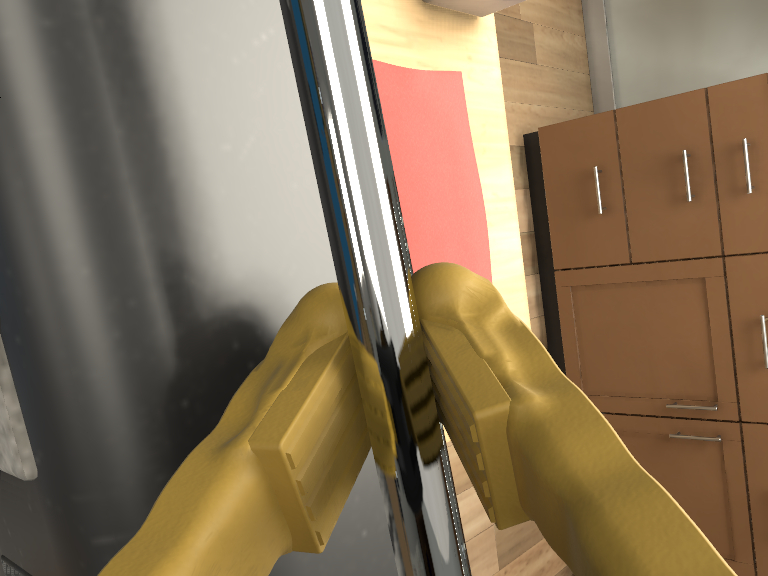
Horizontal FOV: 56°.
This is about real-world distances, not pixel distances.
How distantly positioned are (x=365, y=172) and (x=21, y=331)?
6.2 cm

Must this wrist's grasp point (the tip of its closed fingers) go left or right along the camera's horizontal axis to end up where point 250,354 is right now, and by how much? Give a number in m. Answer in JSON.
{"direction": "left", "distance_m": 0.028}

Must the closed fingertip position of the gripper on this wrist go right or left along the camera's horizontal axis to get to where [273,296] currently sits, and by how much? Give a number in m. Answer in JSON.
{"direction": "left", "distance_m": 0.024}

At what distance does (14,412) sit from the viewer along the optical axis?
0.12 metres

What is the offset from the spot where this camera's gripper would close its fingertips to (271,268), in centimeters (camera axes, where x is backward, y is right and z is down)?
(-0.2, -2.5, -1.3)

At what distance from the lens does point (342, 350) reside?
117mm

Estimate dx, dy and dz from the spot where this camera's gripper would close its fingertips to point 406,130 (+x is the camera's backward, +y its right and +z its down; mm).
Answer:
(-515, 17, -152)

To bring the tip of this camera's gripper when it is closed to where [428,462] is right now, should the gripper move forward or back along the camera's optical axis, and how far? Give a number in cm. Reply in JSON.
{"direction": "back", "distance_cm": 2.1}

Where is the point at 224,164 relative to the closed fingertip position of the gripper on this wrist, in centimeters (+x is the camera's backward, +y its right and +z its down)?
(0.4, -3.2, -3.2)

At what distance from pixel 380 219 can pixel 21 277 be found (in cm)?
5.8

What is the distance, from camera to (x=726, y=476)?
6.500 ft

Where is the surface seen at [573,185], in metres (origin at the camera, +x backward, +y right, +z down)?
(-2.182, 0.575, -0.311)

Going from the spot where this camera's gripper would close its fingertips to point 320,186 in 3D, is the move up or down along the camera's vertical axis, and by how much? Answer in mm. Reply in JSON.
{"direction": "up", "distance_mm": 25}

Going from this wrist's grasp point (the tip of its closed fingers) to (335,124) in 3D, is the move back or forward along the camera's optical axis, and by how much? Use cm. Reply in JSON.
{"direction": "back", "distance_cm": 2.8}

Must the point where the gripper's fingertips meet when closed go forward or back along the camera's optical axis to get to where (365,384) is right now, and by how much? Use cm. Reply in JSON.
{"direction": "back", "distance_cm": 2.1}

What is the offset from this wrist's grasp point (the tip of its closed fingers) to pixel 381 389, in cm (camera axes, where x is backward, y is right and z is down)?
(2.3, -0.3, 0.7)

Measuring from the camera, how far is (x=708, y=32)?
2.44m

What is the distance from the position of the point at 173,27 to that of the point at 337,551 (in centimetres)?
10.4

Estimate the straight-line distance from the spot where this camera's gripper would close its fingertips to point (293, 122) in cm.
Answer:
4.8

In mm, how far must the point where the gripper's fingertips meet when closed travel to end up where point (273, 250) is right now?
29
